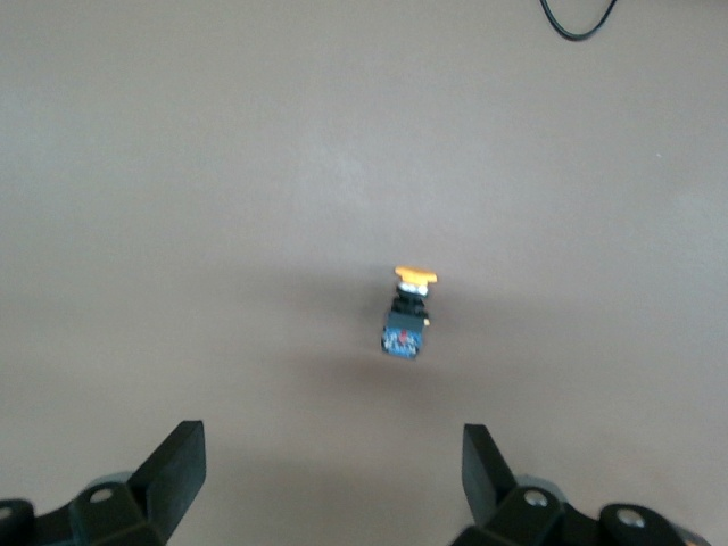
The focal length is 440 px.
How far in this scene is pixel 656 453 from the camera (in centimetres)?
42.6

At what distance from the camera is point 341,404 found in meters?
0.438

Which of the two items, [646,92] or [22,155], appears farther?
[22,155]

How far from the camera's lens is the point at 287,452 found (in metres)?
0.446

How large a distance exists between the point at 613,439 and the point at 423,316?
22.6cm

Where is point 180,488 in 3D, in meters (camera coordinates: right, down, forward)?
(-0.056, 0.064, 0.130)

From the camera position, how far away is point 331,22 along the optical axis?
40.4 centimetres

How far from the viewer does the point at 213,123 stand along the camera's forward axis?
419mm

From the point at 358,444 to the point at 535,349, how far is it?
7.76 inches

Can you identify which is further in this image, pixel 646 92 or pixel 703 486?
pixel 703 486

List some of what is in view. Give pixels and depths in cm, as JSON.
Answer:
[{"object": "button", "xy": [407, 314], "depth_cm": 40.1}]

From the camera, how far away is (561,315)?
0.418 meters

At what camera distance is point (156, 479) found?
116mm

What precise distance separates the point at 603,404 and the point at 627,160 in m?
0.232

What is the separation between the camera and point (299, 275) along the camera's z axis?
42.8 centimetres

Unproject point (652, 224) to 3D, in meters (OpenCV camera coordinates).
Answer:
(0.265, -0.047, 0.405)

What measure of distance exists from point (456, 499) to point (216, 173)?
40.2 cm
